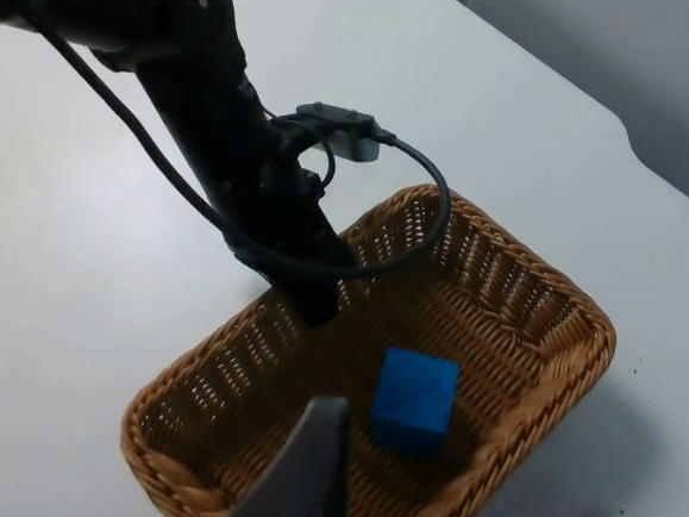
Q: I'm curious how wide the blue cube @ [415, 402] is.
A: Around 49 millimetres, I'd say.
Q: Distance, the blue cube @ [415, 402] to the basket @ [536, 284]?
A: 131 millimetres
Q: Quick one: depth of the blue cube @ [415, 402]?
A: 462 millimetres or so.
